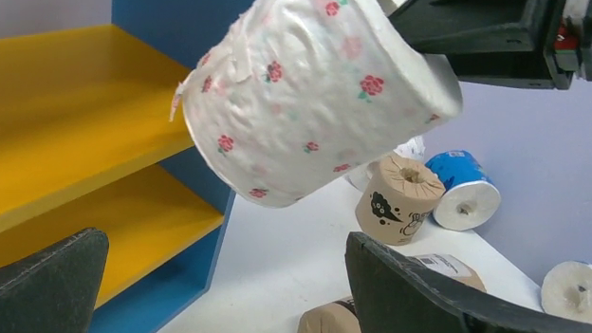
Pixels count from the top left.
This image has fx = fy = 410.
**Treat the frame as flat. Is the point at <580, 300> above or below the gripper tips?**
below

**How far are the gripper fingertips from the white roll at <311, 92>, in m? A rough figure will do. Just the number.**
0.08

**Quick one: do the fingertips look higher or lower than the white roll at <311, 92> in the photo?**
lower

